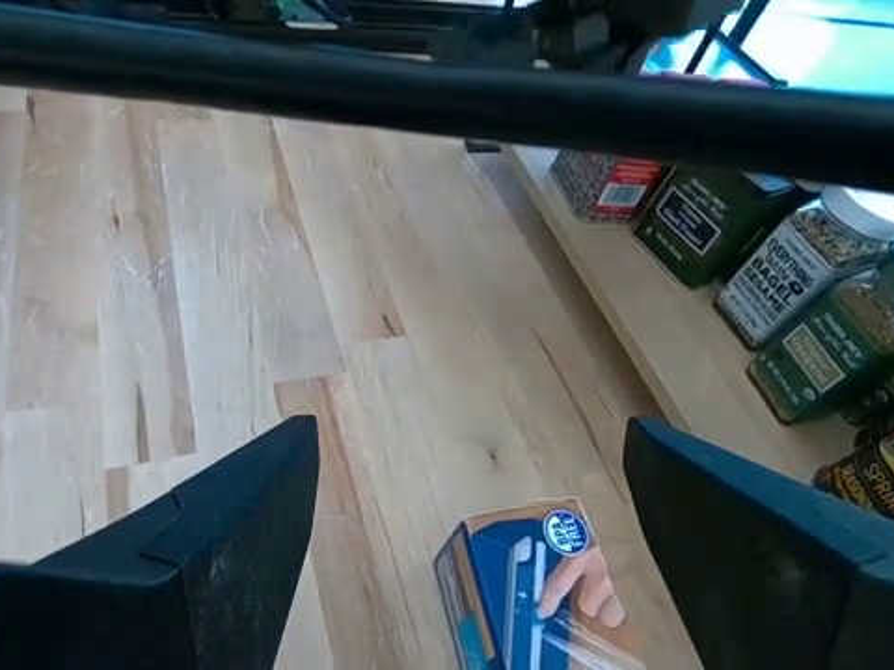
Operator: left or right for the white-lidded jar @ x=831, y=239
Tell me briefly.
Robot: right
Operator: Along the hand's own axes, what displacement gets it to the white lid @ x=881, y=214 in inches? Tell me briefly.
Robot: Travel 8.5 inches right, 0.4 inches up and 7.9 inches forward.
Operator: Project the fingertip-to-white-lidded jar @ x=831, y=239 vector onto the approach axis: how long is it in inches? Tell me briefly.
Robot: 8.5 inches along the approach axis.
